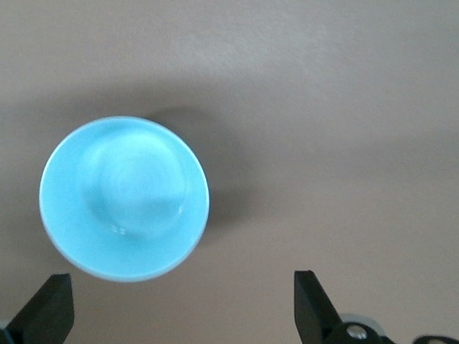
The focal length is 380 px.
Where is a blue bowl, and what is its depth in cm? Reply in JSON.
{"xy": [124, 188], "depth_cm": 30.8}
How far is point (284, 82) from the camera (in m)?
0.296
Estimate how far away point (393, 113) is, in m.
0.301
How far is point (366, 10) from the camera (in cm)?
28.9
